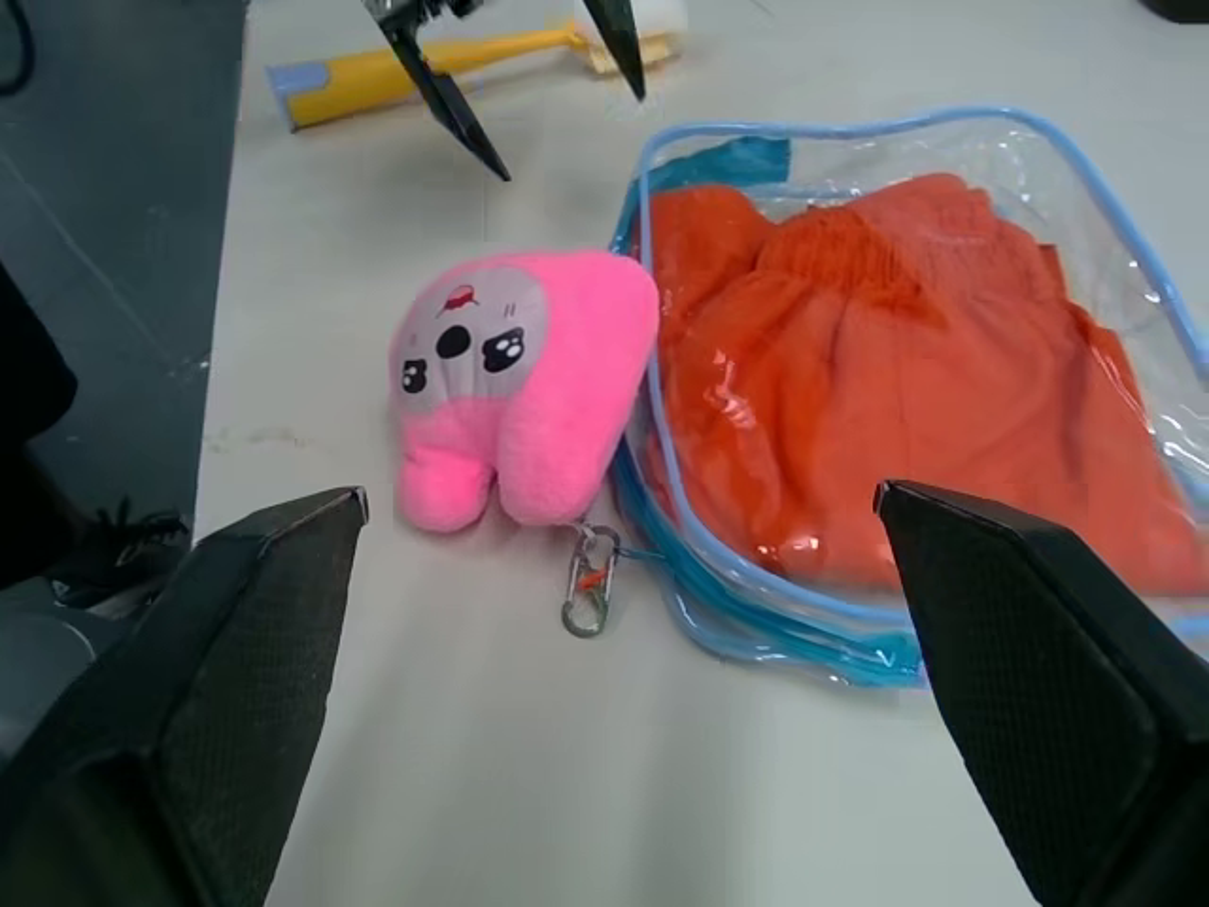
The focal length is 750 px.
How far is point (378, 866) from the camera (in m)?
0.175
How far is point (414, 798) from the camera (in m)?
0.186
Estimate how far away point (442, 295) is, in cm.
23.9
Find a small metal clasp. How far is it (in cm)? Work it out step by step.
Location: (588, 579)
Opposite edges: (581, 635), (601, 525)
Apparent span = sqrt((601 - 581)^2 + (635 - 525)^2) = 112 px
Real span: about 3.5 cm
Distance from the camera = focal length * real span / apparent span = 750 * 3.5 / 112 = 23.4 cm
